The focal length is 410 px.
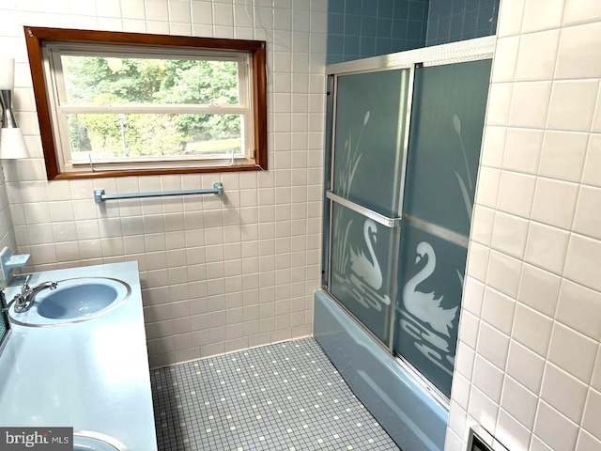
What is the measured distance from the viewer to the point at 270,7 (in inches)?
83.1

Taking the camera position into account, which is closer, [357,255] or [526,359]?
[526,359]

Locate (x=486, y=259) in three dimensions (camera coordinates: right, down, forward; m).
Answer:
(0.51, 0.09, 1.13)

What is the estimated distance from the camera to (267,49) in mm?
2162

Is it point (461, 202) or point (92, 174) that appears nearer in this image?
point (461, 202)

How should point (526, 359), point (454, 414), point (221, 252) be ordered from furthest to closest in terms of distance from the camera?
point (221, 252), point (454, 414), point (526, 359)

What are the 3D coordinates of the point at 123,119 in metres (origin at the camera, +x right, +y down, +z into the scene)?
(-0.89, -0.53, 2.08)

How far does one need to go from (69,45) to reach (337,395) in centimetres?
217

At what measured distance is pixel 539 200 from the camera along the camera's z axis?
38.0 inches

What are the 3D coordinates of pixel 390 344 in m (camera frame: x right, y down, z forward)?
(0.43, 0.57, 1.98)

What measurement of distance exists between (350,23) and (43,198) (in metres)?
1.83

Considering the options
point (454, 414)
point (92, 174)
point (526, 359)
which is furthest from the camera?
point (92, 174)

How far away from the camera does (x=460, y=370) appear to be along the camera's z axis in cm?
127

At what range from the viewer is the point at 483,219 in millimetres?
1133

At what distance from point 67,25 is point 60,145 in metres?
0.54

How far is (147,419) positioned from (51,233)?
136 centimetres

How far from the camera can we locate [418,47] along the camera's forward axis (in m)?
2.47

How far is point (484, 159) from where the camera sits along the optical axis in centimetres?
111

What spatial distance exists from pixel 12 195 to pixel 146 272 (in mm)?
711

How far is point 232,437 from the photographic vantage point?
1.91 metres

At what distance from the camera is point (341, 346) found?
235 cm

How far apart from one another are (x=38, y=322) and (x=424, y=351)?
4.91 ft
